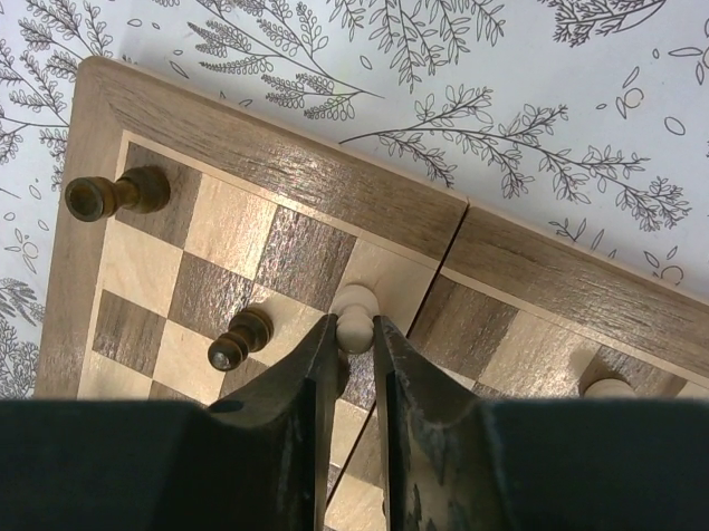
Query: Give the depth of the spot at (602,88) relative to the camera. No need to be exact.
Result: Approx. 14cm
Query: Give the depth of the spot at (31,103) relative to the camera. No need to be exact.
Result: Approx. 19cm
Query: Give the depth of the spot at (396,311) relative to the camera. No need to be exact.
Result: Approx. 15cm
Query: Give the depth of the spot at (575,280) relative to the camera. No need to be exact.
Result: Approx. 14cm
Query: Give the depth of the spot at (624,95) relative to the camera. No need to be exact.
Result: Approx. 14cm
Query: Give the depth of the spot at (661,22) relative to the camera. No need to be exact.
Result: Approx. 14cm
